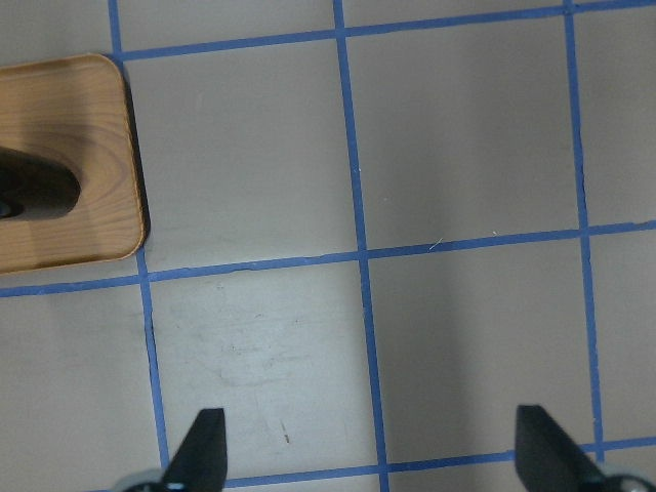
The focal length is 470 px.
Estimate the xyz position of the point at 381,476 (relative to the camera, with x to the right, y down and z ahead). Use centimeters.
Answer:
(5.5, 25.6, 52.5)

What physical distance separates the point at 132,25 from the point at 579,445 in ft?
2.194

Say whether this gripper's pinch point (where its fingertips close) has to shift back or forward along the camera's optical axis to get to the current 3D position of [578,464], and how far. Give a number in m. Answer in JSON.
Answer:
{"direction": "back", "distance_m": 0.048}

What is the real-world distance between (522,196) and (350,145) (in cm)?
19.3

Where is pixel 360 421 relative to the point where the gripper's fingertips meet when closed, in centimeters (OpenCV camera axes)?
(1.9, 13.7, 36.3)

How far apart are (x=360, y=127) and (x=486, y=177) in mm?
146

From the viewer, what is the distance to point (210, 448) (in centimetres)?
12.8

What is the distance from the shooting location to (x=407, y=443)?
52.3cm

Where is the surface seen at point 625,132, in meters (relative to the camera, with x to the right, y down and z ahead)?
(0.313, -0.120, 0.505)

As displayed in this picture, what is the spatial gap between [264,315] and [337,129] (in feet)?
0.711

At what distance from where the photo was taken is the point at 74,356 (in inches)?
20.69

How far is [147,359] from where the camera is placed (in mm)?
524

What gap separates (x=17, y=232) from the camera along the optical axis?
1.700ft

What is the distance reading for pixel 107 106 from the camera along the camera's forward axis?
0.511 metres

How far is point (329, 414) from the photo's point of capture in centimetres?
52.3

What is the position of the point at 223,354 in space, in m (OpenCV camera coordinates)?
(-0.120, 0.120, 0.523)

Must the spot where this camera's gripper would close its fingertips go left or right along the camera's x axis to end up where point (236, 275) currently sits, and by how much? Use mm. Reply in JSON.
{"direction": "left", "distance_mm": 117}

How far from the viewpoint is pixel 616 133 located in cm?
50.5

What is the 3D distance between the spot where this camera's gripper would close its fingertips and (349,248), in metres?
0.359

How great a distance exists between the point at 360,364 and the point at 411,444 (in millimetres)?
106

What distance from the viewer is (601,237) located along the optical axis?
20.08 inches

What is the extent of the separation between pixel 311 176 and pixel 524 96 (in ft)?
0.797
